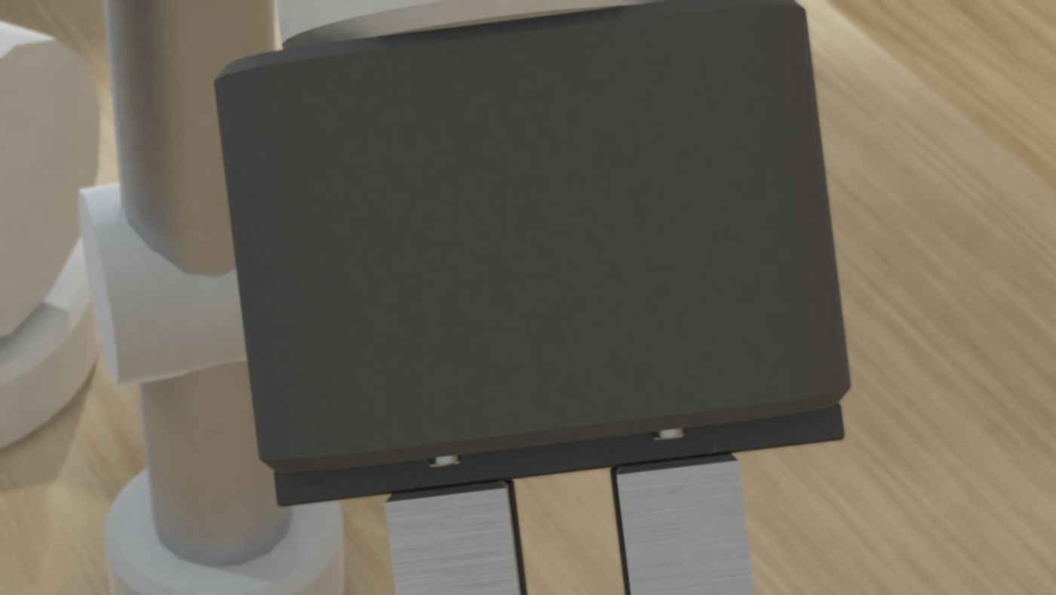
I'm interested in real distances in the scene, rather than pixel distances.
[INFO] the point at column 277, row 570 → the point at column 370, row 395 length: 40.0 cm
[INFO] the point at column 297, row 508 → the point at column 142, row 442 length: 9.6 cm
[INFO] the point at column 446, row 111 → the point at column 99, row 451 length: 50.6 cm
